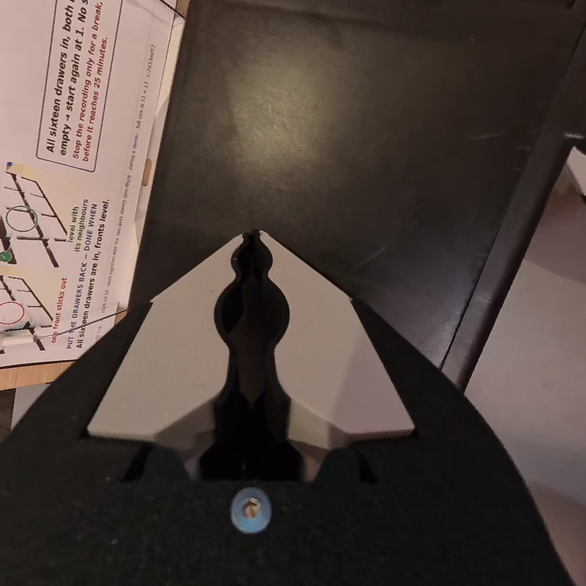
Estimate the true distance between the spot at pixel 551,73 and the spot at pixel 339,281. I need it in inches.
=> ~4.0 inches.
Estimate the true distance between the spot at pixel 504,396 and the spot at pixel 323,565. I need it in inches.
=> ~15.0 inches.
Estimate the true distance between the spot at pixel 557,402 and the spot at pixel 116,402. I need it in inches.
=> ~16.3 inches.
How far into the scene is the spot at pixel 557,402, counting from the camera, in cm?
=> ~36.0 centimeters.
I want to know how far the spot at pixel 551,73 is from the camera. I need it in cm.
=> ~12.4 centimeters.
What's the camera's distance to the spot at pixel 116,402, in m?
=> ~0.067 meters.
